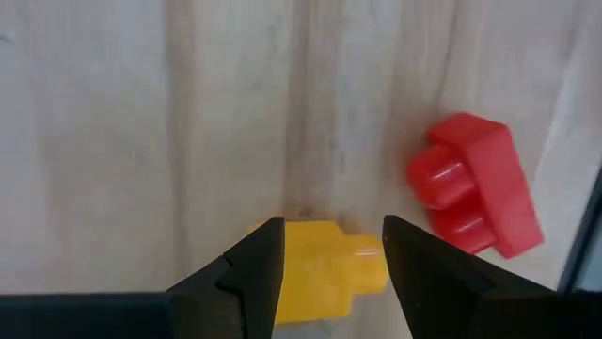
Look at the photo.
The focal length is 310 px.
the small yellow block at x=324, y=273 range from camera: 120 mm
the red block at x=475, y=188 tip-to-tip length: 61 mm
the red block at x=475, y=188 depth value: 125 mm
